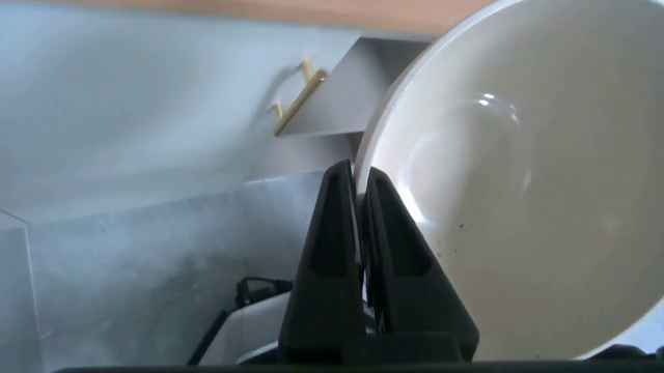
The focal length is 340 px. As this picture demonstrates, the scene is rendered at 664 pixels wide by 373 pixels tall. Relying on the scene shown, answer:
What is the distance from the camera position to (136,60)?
247 millimetres

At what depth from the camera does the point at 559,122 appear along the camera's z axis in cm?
14.4

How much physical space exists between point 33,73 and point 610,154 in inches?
13.29

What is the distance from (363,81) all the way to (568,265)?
0.639 m

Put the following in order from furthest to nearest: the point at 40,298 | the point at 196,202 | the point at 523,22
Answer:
1. the point at 196,202
2. the point at 40,298
3. the point at 523,22

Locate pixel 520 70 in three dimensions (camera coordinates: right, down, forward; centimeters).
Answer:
(7.5, -4.7, 13.1)

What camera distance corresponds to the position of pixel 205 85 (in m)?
0.314

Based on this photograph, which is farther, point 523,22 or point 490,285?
point 490,285

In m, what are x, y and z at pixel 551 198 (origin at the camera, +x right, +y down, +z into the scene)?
(0.100, 0.004, 0.151)

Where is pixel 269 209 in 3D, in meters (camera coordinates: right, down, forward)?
(-0.180, 0.056, 0.985)

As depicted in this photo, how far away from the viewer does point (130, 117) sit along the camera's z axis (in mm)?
327

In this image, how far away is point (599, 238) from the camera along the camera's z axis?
140mm

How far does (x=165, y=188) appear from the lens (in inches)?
24.93

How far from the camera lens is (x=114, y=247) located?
0.786 metres

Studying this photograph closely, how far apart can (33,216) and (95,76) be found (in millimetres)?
460

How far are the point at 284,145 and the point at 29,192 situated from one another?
0.565 metres

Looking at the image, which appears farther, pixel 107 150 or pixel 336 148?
pixel 336 148

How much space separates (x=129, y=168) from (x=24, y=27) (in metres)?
0.311

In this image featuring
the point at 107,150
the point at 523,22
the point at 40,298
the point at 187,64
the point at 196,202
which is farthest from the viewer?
the point at 196,202

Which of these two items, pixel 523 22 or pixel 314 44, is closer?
pixel 523 22

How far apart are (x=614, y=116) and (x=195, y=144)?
1.461 feet

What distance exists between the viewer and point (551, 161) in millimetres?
149

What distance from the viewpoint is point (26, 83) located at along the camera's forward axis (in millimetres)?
234
